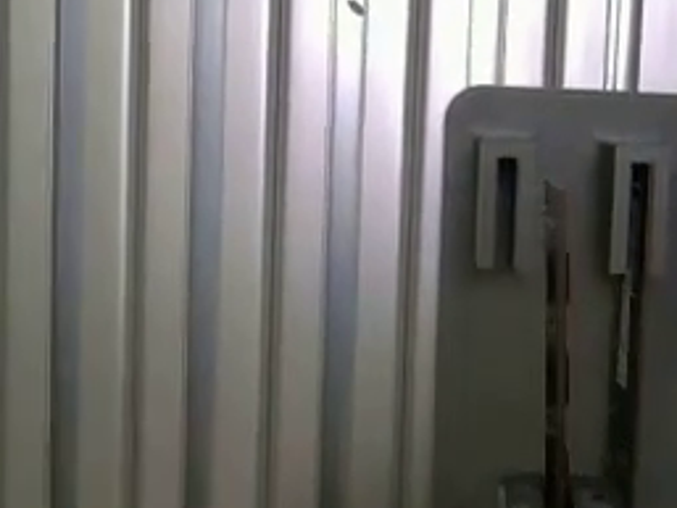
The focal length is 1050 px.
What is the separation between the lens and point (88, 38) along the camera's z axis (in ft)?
1.007

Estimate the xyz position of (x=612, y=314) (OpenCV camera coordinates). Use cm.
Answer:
(7.9, 1.7, 29.2)

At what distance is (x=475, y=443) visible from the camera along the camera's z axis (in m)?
0.301

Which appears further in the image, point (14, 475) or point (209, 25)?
point (14, 475)

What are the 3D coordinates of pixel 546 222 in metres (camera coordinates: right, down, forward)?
(0.057, -0.009, 0.282)

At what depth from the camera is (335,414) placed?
1.026ft

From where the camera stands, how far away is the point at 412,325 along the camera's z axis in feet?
1.007

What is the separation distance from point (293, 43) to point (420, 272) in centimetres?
7.5

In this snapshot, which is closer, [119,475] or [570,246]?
[570,246]

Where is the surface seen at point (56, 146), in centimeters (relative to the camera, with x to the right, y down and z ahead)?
(-8.0, -3.1, 31.1)

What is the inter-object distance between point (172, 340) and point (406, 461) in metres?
0.078

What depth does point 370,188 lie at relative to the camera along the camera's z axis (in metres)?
0.304

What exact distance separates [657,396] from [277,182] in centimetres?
12.6

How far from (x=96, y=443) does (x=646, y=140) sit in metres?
0.183

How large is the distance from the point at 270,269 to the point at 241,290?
0.035 ft

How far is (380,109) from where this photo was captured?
11.86 inches

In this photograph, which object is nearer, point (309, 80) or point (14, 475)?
point (309, 80)

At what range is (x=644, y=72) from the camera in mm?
292

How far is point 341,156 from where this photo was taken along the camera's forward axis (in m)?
0.304

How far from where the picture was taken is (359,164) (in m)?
0.304

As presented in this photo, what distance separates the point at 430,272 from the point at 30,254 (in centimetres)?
11.6
